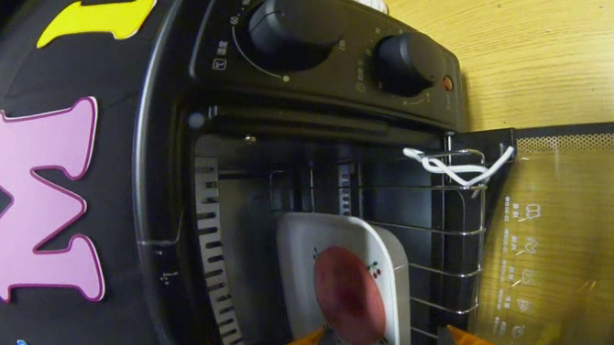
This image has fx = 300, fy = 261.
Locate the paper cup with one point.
The camera can't see the paper cup from here.
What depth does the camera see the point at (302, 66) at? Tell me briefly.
Looks like 10.8 cm.
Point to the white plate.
(381, 254)
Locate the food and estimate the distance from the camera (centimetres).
(349, 296), 17.8 cm
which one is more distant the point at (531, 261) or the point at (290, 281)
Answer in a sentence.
The point at (290, 281) is more distant.
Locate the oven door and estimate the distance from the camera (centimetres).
(601, 236), 10.3 cm
